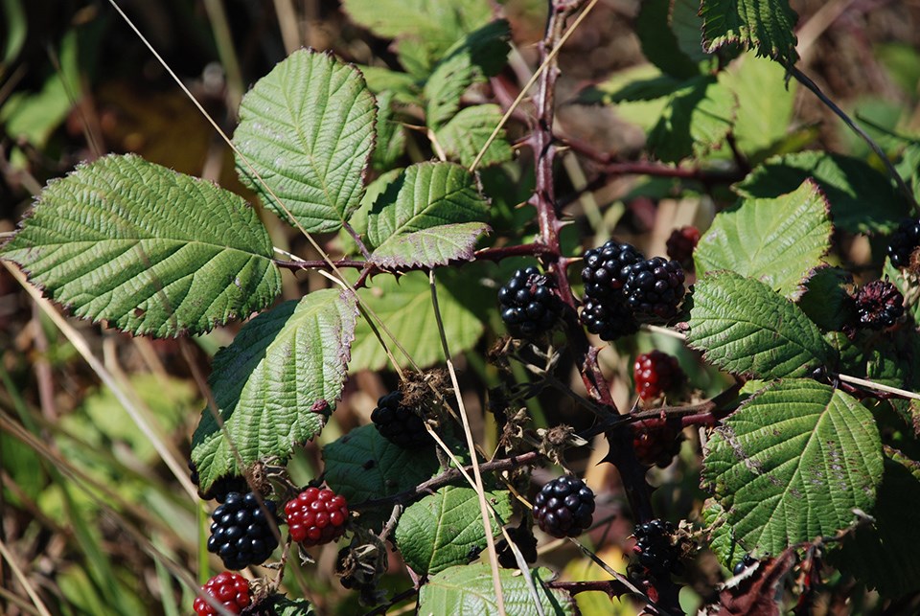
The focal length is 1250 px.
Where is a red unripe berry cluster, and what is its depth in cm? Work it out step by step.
Location: (316, 516)
Endpoints: (287, 525), (347, 508)
Size in the image = √((347 − 287)² + (525 − 508)²) = 62 px
Real size ≈ 1.6 cm
Distance = focal length × real size ÷ size in the image = 1250 × 1.6 ÷ 62 = 32.3 cm
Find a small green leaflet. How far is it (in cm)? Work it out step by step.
Location: (276, 383)
Endpoints: (201, 487), (347, 291)
Size in the image = √((347 − 201)² + (487 − 291)²) = 244 px
Real size ≈ 6.3 cm
Distance = focal length × real size ÷ size in the image = 1250 × 6.3 ÷ 244 = 32.3 cm
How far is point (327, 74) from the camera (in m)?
0.356
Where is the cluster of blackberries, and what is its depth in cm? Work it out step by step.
Location: (628, 289)
Endpoints: (585, 296), (683, 281)
Size in the image = √((683 − 585)² + (296 − 281)²) = 99 px
Real size ≈ 2.7 cm
Distance = focal length × real size ÷ size in the image = 1250 × 2.7 ÷ 99 = 34.1 cm
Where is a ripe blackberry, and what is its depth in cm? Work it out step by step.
Location: (242, 531)
Endpoints: (233, 568), (252, 492)
Size in the image = √((252 − 233)² + (568 − 492)²) = 78 px
Real size ≈ 2.0 cm
Distance = focal length × real size ÷ size in the image = 1250 × 2.0 ÷ 78 = 32.1 cm
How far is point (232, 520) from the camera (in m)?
0.321
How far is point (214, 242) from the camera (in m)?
0.334
